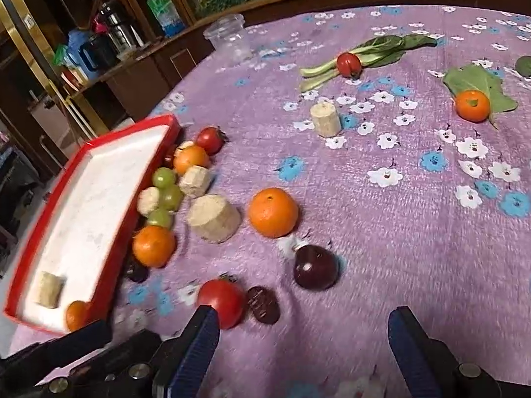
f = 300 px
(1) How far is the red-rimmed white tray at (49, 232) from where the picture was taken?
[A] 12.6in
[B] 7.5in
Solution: A
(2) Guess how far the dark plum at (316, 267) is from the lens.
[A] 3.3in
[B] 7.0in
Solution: B
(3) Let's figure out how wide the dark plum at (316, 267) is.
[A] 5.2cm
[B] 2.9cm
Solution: B
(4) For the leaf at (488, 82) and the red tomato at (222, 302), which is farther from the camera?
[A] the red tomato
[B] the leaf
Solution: B
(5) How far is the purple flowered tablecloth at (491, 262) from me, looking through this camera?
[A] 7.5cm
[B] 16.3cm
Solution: B
